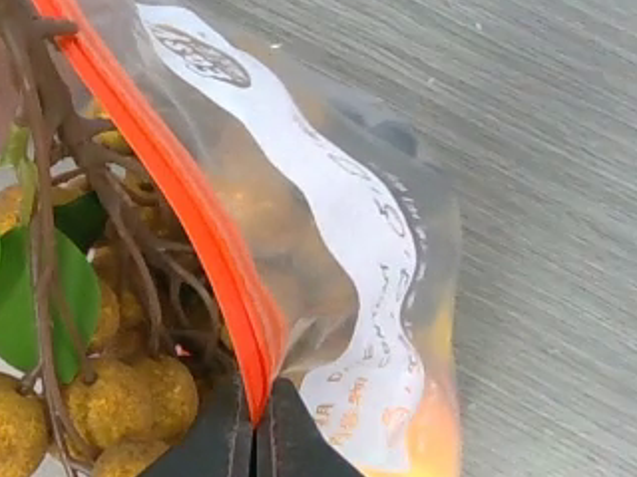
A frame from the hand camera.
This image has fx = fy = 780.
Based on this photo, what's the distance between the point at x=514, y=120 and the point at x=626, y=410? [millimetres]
154 mm
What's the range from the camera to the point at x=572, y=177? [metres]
0.400 m
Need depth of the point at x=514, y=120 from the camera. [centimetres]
40.4 cm
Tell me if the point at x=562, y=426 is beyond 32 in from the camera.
no
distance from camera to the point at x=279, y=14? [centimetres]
41.8 cm
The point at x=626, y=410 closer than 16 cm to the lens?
no
